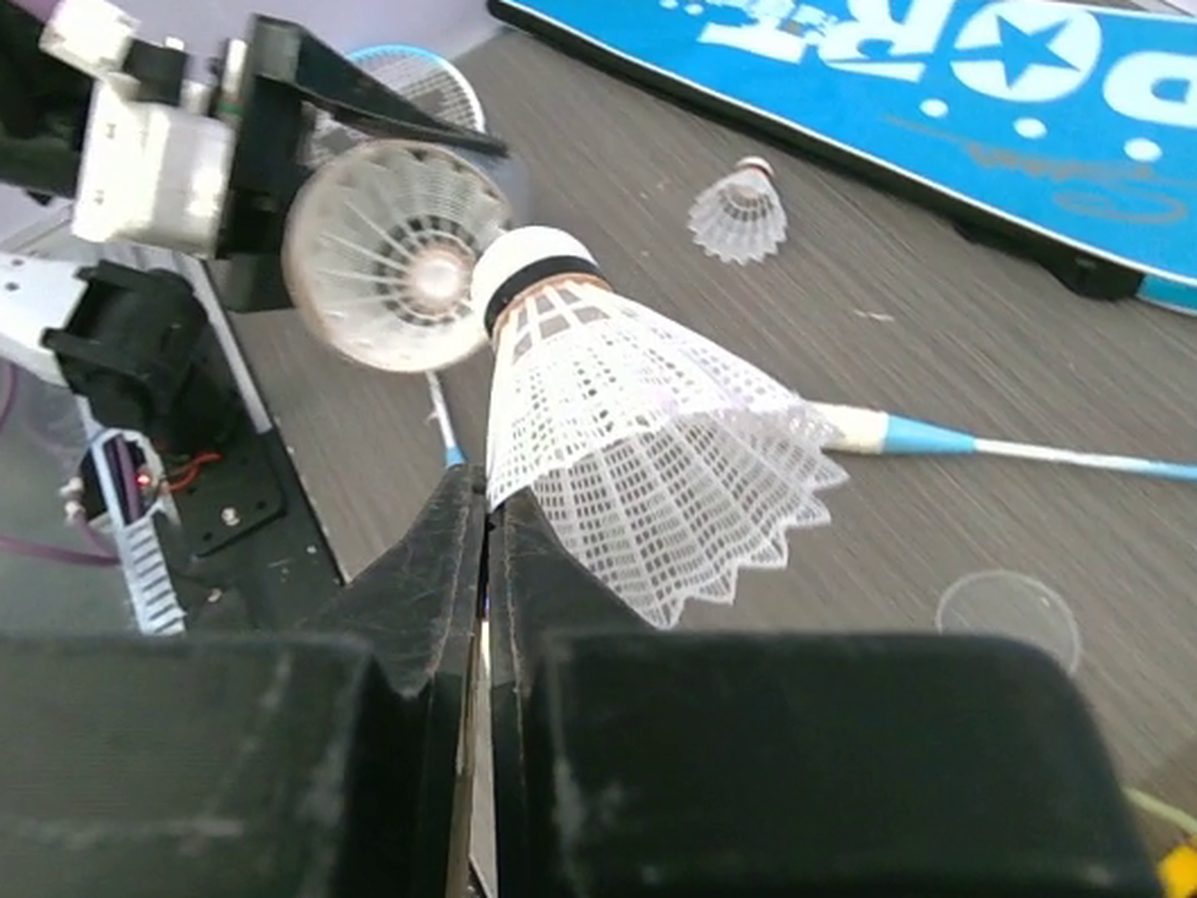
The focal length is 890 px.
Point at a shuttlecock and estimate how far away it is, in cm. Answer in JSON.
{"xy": [736, 218], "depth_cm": 60.8}
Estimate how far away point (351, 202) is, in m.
0.252
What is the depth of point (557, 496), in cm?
15.0
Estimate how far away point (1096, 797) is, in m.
0.031
